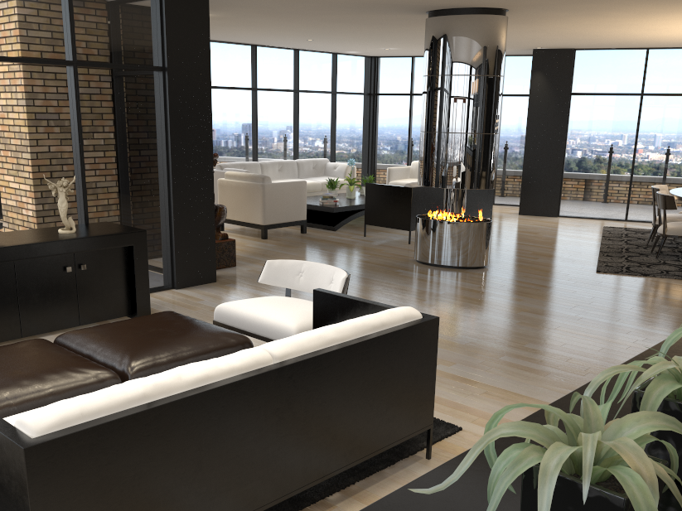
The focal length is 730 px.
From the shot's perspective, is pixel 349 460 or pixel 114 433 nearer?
pixel 114 433

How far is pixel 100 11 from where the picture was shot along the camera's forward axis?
6254 millimetres

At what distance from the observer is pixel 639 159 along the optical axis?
12222mm

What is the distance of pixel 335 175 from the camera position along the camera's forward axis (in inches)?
530

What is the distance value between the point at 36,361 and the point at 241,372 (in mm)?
1421

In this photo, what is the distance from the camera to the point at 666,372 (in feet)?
4.50

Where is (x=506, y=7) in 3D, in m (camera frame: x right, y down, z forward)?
(1.69, -2.52, 7.76)

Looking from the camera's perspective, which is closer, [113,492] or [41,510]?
[41,510]

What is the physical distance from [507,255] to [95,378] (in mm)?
6597

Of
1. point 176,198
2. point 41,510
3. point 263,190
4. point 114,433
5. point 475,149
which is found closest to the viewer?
point 41,510

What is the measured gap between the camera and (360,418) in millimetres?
3157

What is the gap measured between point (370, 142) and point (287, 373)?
1246 cm

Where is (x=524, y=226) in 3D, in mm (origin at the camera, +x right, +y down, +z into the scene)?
(2886, -445, 11615)

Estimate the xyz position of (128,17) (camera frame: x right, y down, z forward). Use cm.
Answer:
(-183, -203, 645)

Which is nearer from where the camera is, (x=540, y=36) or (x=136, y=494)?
(x=136, y=494)

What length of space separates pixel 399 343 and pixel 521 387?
171 centimetres

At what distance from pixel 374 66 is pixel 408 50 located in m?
1.64

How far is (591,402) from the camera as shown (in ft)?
3.53

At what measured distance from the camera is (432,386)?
140 inches

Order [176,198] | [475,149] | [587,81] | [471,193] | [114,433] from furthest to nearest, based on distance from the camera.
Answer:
[587,81], [471,193], [475,149], [176,198], [114,433]

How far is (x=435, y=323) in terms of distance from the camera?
11.4 feet

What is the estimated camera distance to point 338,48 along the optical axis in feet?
42.6

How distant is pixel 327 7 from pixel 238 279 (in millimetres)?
3001
